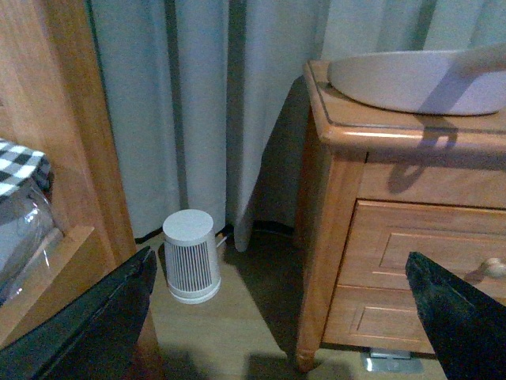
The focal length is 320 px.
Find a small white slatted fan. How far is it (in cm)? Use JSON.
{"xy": [191, 255], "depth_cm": 69.8}
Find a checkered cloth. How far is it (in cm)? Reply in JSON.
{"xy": [20, 162], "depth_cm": 27.3}
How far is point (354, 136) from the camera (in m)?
0.324
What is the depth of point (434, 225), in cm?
38.1
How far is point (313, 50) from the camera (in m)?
0.669
